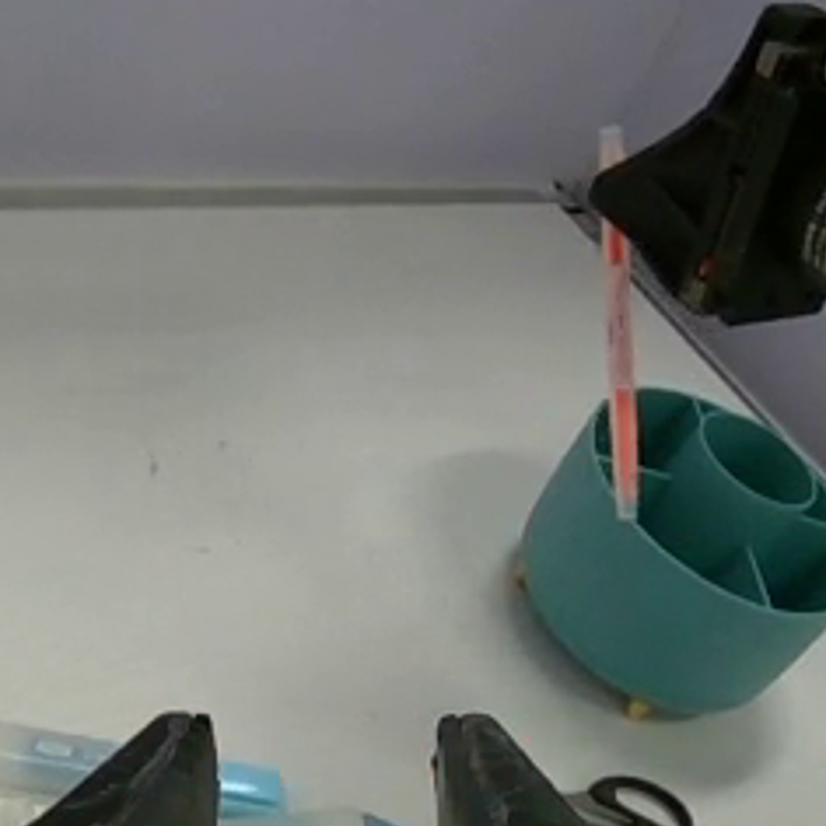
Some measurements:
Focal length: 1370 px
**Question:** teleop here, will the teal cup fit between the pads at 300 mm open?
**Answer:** Yes

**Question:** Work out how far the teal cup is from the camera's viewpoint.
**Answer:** About 591 mm

